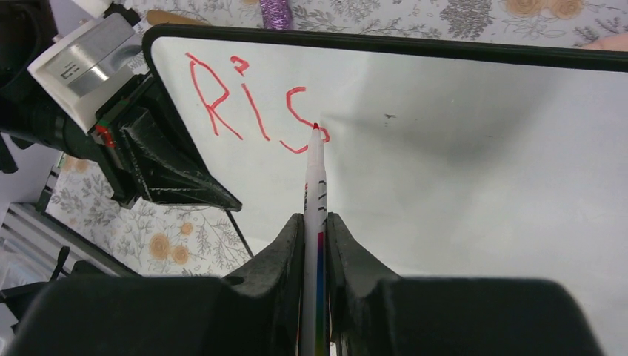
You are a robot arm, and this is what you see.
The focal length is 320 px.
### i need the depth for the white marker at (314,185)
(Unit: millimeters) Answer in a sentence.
The range from the camera to the white marker at (314,185) is 144 millimetres.

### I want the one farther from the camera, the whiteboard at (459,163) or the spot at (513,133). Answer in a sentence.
Of the whiteboard at (459,163) and the spot at (513,133), the one with the larger depth is the whiteboard at (459,163).

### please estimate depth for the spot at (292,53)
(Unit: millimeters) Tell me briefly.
The spot at (292,53) sits 160 millimetres from the camera.

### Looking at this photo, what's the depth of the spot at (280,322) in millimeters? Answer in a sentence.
The spot at (280,322) appears at a camera distance of 60 millimetres.

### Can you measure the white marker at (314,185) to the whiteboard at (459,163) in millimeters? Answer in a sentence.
The whiteboard at (459,163) lies at a distance from the white marker at (314,185) of about 89 millimetres.

